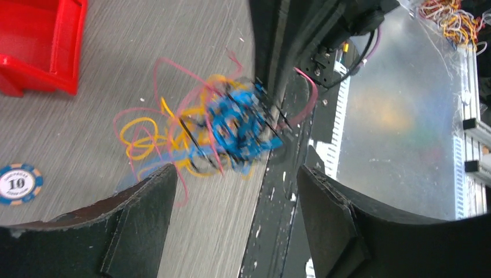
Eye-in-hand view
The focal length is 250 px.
I'm aiming for the red plastic bin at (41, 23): left or right from here? Answer in a sentence.
That's left.
How far forward along the approach axis does the red plastic bin sit relative to the gripper's fingertips? Tell me briefly.
20.3 centimeters ahead.
